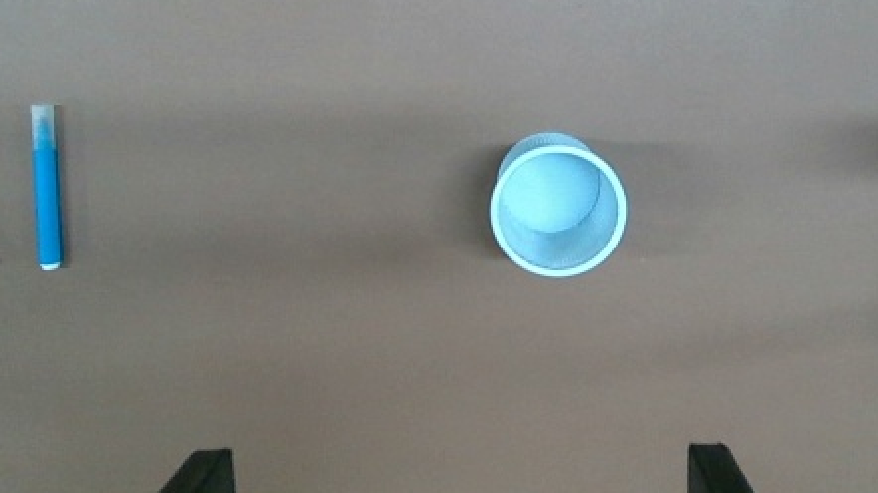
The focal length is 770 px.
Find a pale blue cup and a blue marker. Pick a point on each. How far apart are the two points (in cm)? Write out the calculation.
Pale blue cup: pixel (559, 201), depth: about 59.6 cm
Blue marker: pixel (42, 112), depth: about 58.9 cm
Difference in the image plane: about 40.5 cm
Depth difference = 59.6 - 58.9 = 0.7 cm
Straight-line distance = sqrt(difference in the image plane^2 + depth difference^2) = sqrt(40.5^2 + 0.7^2) = 40.5 cm
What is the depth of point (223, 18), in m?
0.577
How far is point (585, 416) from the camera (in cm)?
64.9
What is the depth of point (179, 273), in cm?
62.1
